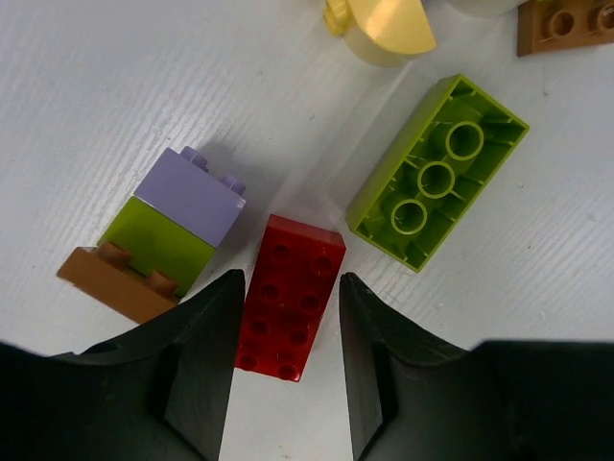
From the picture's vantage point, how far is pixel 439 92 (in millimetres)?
125

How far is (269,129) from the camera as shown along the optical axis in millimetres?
143

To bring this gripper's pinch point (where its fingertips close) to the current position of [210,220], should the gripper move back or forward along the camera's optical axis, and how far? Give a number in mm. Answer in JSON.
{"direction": "back", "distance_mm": 29}

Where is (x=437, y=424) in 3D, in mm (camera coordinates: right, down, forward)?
(18, 24, 48)

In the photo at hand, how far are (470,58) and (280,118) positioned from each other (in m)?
0.07

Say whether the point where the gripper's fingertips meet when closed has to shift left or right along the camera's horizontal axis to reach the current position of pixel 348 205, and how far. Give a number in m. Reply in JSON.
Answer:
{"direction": "right", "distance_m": 0.024}

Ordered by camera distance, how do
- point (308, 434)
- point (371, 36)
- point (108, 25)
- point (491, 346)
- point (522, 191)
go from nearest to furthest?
point (491, 346) < point (371, 36) < point (108, 25) < point (522, 191) < point (308, 434)

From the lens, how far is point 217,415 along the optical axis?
108mm

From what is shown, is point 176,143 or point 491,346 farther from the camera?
point 176,143

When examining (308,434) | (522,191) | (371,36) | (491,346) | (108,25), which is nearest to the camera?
(491,346)

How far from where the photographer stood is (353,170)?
0.15 meters

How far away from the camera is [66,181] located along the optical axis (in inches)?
5.82

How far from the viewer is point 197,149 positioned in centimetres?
14.5

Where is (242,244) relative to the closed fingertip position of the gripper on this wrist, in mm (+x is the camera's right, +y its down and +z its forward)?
(-20, -14, 7)

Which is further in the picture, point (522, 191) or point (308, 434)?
point (308, 434)

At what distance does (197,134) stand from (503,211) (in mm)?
128

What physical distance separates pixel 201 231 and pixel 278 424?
0.12 meters

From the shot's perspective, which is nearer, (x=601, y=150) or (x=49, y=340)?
(x=601, y=150)

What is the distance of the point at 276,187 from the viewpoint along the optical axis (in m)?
0.15

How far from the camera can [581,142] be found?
147mm

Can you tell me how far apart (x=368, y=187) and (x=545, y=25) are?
0.08 metres

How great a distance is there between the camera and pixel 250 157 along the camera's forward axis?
0.15 m

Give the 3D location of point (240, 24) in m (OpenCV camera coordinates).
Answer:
(-0.022, -0.076, 0.133)

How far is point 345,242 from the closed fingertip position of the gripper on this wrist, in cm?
2.9

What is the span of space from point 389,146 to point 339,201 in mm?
29

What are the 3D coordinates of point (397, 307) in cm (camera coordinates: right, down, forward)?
(4.2, 3.2, 16.7)

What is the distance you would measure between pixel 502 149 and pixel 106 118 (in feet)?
0.47
